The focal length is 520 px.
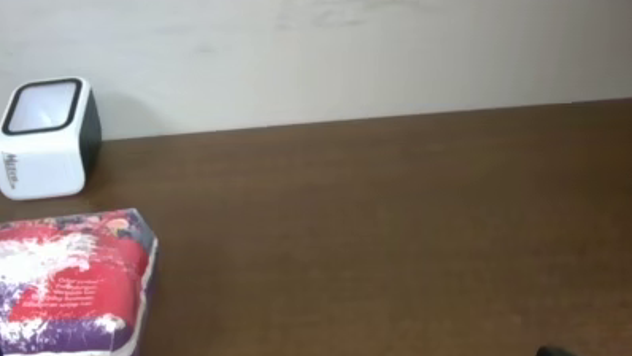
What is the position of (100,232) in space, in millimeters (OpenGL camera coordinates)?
(-147, -37, -337)

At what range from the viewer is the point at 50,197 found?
0.500m

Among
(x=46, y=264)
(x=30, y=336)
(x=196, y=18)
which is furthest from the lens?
(x=196, y=18)

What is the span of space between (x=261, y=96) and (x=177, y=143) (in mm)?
115

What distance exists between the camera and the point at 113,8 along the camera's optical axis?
0.548 meters

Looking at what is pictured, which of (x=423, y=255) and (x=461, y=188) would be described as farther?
(x=461, y=188)

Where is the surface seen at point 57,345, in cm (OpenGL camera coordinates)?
(-14.2, -9.3, -26.9)

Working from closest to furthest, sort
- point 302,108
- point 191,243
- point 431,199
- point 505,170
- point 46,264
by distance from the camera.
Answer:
point 46,264 < point 191,243 < point 431,199 < point 505,170 < point 302,108

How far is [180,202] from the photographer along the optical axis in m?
0.485

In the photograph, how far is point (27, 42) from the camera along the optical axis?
1.824 ft

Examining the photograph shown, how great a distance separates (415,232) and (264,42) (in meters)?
0.287

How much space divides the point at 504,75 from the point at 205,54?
347 mm

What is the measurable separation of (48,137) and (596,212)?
0.494m

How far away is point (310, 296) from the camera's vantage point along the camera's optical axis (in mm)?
364

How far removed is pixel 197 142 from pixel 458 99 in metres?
0.314

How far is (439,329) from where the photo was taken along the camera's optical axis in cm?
33.3

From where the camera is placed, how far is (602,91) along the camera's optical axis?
646 mm

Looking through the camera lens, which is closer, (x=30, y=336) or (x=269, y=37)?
(x=30, y=336)

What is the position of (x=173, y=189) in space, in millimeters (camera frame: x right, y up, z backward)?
(-142, -12, -504)

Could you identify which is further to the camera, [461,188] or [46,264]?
[461,188]

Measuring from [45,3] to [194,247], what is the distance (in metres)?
0.339

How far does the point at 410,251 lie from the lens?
1.328 ft

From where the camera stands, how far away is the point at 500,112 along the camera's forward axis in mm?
634
